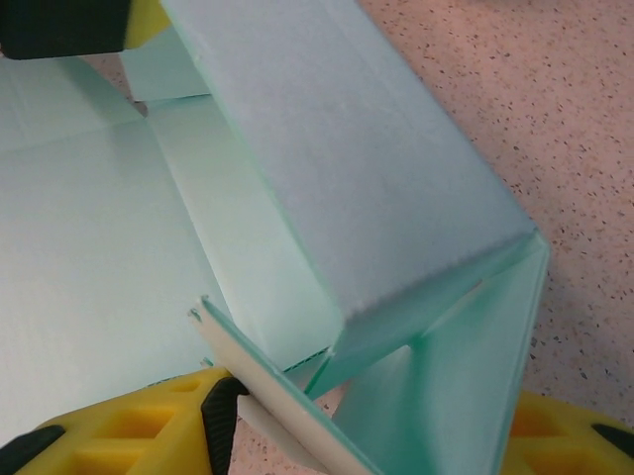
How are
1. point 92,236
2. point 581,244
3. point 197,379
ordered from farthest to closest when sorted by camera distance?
1. point 581,244
2. point 92,236
3. point 197,379

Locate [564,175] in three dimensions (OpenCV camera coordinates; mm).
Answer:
(153, -41, 240)

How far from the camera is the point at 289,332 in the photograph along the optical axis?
0.190 m

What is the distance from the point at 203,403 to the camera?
0.071 m

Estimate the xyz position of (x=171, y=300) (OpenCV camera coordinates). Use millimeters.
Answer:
(-71, 29, 187)

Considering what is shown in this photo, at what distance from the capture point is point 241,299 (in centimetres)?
19.2

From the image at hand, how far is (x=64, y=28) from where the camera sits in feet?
0.387

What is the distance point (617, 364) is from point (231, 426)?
0.207 m

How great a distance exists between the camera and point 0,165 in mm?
198

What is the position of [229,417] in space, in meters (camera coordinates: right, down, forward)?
(-0.020, 0.039, 0.086)

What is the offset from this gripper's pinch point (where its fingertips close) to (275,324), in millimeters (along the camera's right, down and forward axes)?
(-22, 6, 97)

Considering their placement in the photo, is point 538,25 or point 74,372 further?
point 538,25

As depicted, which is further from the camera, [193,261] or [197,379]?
[193,261]

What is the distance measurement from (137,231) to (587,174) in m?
0.267

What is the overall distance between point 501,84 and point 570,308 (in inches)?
6.13

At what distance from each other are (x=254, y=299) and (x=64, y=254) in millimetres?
95

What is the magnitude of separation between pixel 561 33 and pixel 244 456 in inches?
13.79

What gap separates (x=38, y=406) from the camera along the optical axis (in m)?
0.164

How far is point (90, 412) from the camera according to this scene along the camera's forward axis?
67 millimetres

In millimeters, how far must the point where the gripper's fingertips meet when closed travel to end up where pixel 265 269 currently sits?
112

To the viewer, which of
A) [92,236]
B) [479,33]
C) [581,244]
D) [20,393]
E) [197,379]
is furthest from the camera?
[479,33]

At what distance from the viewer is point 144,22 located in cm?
12.5

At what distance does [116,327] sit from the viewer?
0.179 metres

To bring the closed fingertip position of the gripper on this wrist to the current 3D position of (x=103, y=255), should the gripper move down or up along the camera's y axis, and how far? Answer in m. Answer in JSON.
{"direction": "up", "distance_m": 0.028}

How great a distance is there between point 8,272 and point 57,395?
64 millimetres

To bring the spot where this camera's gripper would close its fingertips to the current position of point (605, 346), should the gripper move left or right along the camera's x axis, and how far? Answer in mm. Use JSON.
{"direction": "right", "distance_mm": 150}

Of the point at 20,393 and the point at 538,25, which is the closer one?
the point at 20,393
